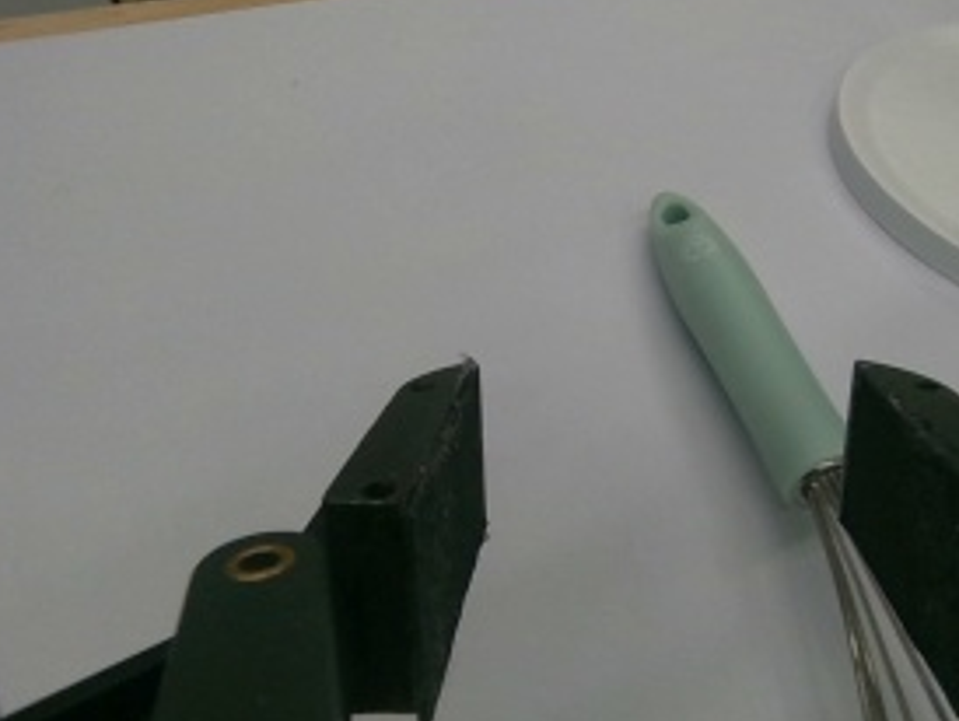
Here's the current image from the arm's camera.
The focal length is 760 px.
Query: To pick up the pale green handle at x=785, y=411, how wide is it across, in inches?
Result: 0.9 inches
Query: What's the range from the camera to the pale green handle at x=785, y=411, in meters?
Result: 0.185 meters
